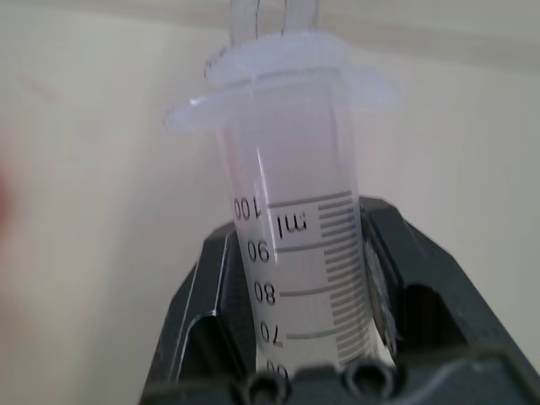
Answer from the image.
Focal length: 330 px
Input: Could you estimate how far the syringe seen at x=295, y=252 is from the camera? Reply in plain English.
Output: It's 7.2 cm away.
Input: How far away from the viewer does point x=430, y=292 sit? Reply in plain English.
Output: Its depth is about 6.0 cm.
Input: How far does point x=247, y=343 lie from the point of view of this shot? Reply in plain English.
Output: I'd say 7.0 cm.
